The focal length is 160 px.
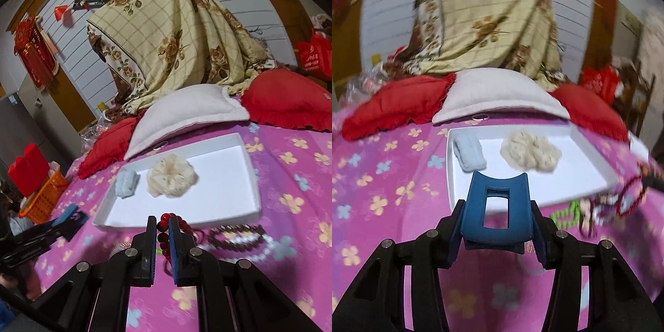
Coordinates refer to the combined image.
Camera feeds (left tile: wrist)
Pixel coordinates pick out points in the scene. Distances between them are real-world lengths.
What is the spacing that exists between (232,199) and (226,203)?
0.040ft

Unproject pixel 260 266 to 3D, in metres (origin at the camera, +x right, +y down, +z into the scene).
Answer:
(0.121, 0.121, 0.141)

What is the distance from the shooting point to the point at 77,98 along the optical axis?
1209 millimetres

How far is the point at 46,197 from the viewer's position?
0.554m

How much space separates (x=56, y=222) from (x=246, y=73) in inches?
43.92

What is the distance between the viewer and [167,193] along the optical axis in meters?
0.324

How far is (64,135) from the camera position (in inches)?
60.72

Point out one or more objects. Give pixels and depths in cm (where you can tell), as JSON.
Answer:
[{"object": "pink flowered cloth", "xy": [311, 204]}, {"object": "red bead bracelet", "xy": [164, 231]}, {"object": "white bead string", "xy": [254, 245]}, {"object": "tray", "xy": [249, 173], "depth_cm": 25.2}, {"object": "brown bead bracelet", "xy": [236, 233]}, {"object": "white pillow", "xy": [188, 115], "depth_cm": 43.9}]

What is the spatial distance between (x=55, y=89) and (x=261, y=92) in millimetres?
1649

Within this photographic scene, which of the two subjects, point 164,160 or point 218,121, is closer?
point 164,160

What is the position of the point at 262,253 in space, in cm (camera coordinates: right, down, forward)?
(12.7, 10.8, 15.1)

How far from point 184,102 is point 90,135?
0.785 m

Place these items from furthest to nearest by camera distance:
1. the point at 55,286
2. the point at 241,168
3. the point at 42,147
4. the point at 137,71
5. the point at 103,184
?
the point at 42,147, the point at 137,71, the point at 103,184, the point at 241,168, the point at 55,286

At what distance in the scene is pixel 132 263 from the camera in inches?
2.72

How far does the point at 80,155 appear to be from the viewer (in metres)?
1.688

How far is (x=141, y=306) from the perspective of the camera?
0.520ft

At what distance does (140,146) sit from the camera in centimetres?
52.1

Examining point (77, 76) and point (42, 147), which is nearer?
point (77, 76)
